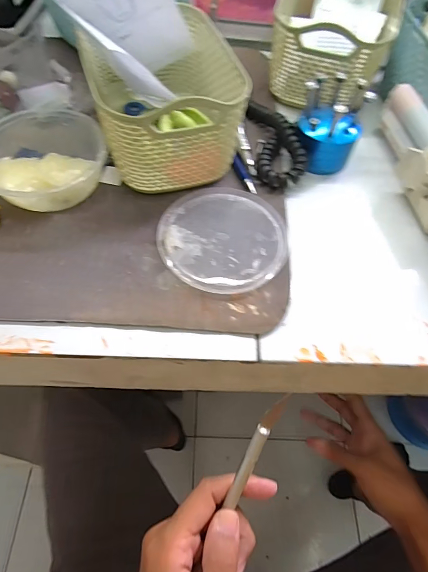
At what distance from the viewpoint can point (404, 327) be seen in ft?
0.911

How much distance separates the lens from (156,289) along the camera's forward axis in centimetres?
27.7

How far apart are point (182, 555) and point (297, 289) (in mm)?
189

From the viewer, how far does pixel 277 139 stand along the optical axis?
352 mm

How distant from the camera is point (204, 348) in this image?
0.845 feet

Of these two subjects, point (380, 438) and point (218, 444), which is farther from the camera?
point (218, 444)

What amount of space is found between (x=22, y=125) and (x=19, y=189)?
116 mm

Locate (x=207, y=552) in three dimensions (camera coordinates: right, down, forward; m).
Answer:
(-0.004, 0.154, 0.210)

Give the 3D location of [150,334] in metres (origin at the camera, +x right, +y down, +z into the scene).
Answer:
(-0.045, 0.035, 0.258)

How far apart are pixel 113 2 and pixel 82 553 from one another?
58.2 cm

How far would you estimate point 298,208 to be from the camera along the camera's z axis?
32.9 cm

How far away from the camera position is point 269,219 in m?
0.311

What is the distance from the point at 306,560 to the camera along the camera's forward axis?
824 mm

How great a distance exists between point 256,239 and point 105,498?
411mm

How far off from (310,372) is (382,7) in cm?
42.5

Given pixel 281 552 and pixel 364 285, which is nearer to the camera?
pixel 364 285

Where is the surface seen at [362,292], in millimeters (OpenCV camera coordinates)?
(120, 5, 293)

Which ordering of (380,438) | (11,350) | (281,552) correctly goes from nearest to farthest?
(11,350), (380,438), (281,552)

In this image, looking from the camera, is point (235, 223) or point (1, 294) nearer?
point (1, 294)

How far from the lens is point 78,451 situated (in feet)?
1.603

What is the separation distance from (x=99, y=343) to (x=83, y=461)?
31.8 cm

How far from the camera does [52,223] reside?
0.305 meters

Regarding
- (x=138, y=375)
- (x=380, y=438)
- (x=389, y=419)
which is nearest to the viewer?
(x=138, y=375)
